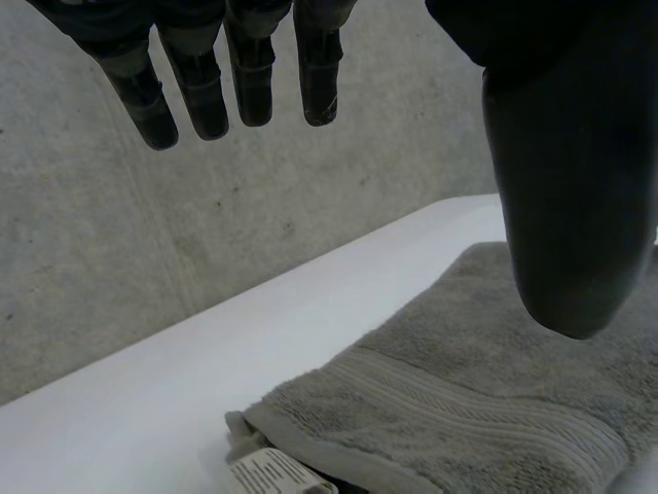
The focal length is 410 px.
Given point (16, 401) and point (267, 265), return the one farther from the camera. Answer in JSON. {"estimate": "point (267, 265)"}
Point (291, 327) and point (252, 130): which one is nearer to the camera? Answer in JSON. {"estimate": "point (291, 327)"}
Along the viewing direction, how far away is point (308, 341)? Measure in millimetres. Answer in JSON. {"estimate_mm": 490}
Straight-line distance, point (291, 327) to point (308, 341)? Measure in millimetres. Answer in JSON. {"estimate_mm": 45}
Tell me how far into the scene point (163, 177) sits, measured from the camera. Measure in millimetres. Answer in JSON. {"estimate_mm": 602}
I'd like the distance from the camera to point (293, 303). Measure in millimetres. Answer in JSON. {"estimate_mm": 597}
